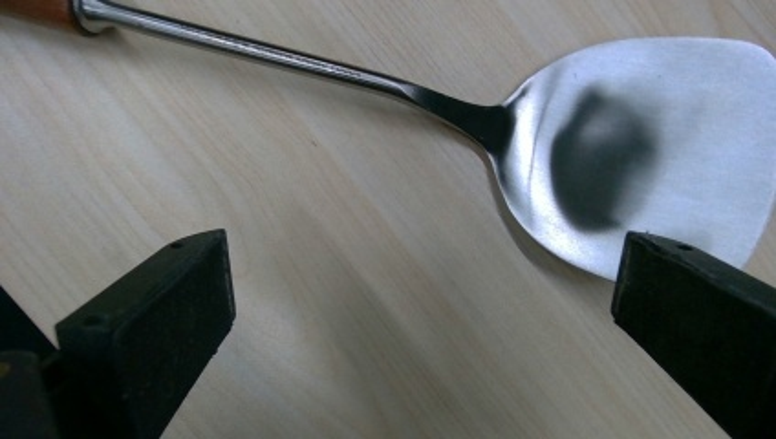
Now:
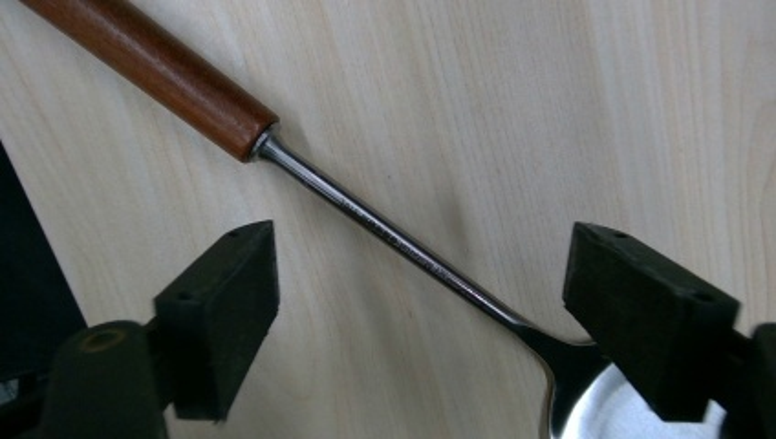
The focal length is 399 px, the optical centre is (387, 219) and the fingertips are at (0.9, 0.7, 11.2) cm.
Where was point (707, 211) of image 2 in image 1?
out of view
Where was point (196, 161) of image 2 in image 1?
[51, 73]
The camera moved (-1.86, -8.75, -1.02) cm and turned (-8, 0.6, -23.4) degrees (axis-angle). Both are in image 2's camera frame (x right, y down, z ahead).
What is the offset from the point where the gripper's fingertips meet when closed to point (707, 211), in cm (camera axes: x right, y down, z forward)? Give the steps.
In image 1: out of view, so can't triangulate
Depth ≈ 14.3 cm
Right of the camera = (x - centre x) · depth / focal length = (707 - 387) · 14.3 / 399 = 11.5 cm
Down from the camera = (y - centre y) · depth / focal length = (211 - 219) · 14.3 / 399 = -0.3 cm
Offset = (right, down, depth) - fingertips = (11.5, -0.3, 14.3) - (0.9, 0.7, 11.2) = (10.6, -1.0, 3.1) cm
Would closing now pinch that exact spot? no
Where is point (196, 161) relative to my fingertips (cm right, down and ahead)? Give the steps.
In image 1: (51, 73)
Lens distortion: small
With the camera's turn undone = (51, 73) rotated by (8, -0.6, 23.4) degrees = (119, -133)
Disparity in y = -133 - 161 = -294 px
Pixels from centre = -133 - 219 = -352 px
Depth = (focal length · move down - pixels from centre · move ahead) / disparity = (399 · (-8.75) - (-352) · (-1.02)) / (-294) = (-3491.25 - 359.04) / (-294) = -3850.29 / (-294) = 13.1 cm
Right of the camera = (x - centre x) · depth / focal length = (196 - 387) · 13.1 / 399 = -6.3 cm
Down from the camera = (y - centre y) · depth / focal length = (161 - 219) · 13.1 / 399 = -1.9 cm
Offset = (right, down, depth) - fingertips = (-6.3, -1.9, 13.1) - (0.9, 0.7, 11.2) = (-7.2, -2.6, 1.9) cm
Would closing now pinch that exact spot? no
